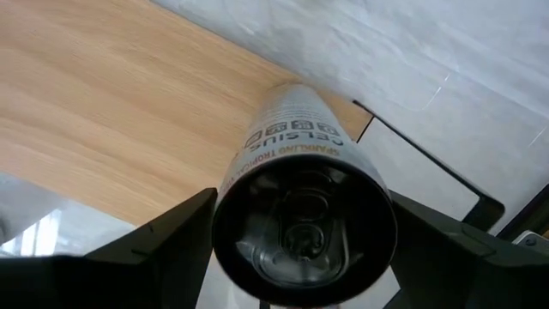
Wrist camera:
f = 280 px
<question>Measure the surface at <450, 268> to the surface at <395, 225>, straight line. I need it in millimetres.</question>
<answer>17</answer>
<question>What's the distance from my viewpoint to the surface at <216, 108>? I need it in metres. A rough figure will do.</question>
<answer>0.23</answer>
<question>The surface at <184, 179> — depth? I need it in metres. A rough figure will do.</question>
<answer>0.25</answer>
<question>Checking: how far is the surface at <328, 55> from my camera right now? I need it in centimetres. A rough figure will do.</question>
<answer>25</answer>
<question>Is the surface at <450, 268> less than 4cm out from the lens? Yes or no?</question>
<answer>No.</answer>
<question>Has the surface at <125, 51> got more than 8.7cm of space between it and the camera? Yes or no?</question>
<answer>Yes.</answer>
